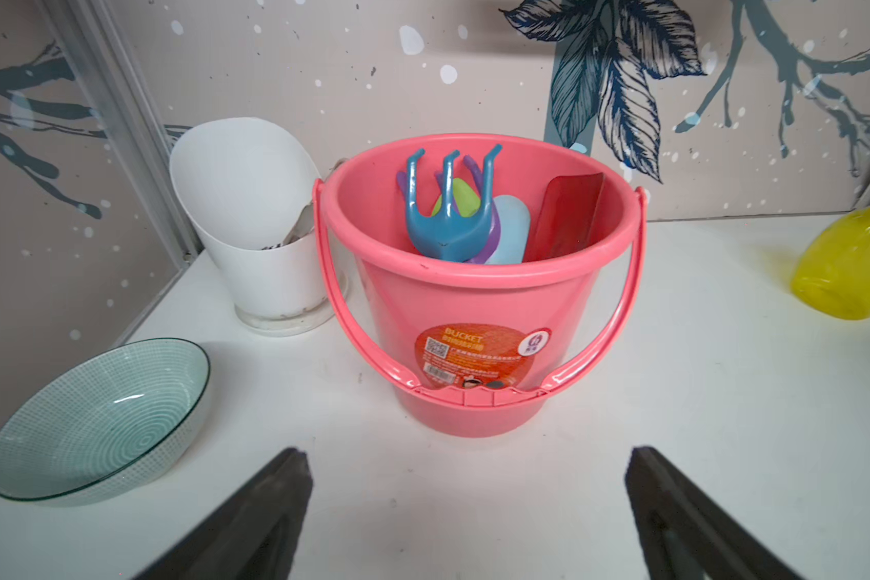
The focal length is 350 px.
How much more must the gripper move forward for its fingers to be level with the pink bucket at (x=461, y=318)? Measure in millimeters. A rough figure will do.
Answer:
~93 millimeters
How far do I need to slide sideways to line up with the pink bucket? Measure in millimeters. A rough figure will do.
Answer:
5 millimeters to the left
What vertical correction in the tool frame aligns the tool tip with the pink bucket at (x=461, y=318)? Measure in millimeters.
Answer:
21 millimeters down
